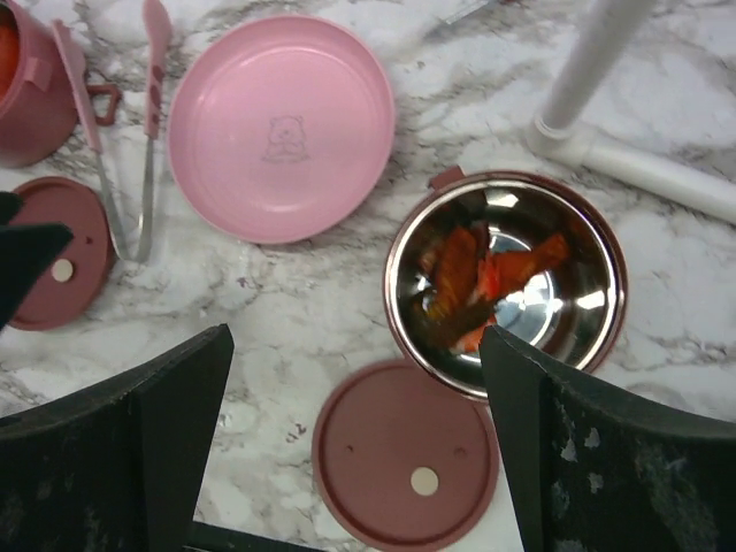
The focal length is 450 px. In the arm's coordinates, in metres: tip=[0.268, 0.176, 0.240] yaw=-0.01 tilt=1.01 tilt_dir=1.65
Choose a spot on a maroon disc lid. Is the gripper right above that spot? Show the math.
Maroon disc lid: pixel (405, 451)
Spot straight below the gripper: (397, 340)
Offset right in the picture ≈ -0.006 m
Offset up in the picture ≈ -0.087 m
Picture right, in the arm's axes = (cos(yaw), sin(yaw)) = (cos(-0.01), sin(-0.01)) = (1.000, -0.010)
Picture up, in the arm's axes = (-sin(yaw), cos(yaw)) = (0.010, 1.000)
Move = offset right × picture right + offset up × picture up = -0.006 × (1.000, -0.010) + (-0.087) × (0.010, 1.000) = (-0.007, -0.087) m
Goal = tip + move = (0.268, 0.176) + (-0.007, -0.087) = (0.261, 0.089) m
Length of the move = √((-0.007)² + (-0.087)²) = 0.087 m
Lined up (within 0.02 m)? 0.087 ≥ 0.02, so no
